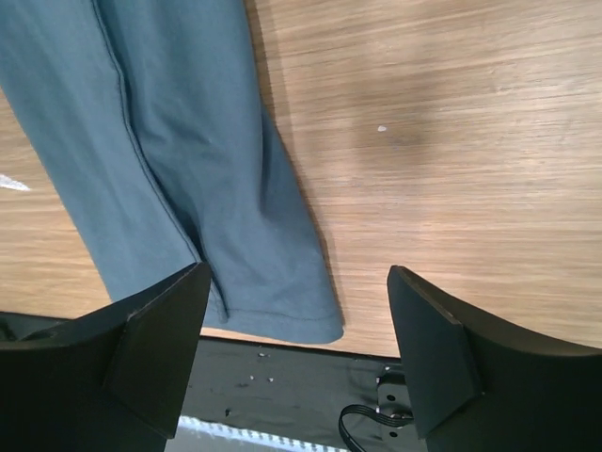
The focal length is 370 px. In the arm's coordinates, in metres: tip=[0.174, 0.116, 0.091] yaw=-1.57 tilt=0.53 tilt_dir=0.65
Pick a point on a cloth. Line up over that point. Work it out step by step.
Cloth: pixel (133, 94)
Spot straight below the gripper: (344, 198)
Offset right in the image ≈ -0.125 m
Offset up in the image ≈ 0.055 m
Image right, in the arm's axes = (cos(yaw), sin(yaw)) = (cos(-1.57), sin(-1.57)) = (0.001, -1.000)
Image up, in the arm's axes = (-sin(yaw), cos(yaw)) = (1.000, 0.001)
Move = offset right * image right + offset up * image up = -0.125 * (0.001, -1.000) + 0.055 * (1.000, 0.001) = (0.055, 0.125) m
Target = tip + move = (0.174, 0.116) + (0.055, 0.125) = (0.229, 0.241) m
Length of the move = sqrt(0.055^2 + 0.125^2) = 0.137 m
Lined up to begin with (within 0.02 m)? 0.137 >= 0.02, so no
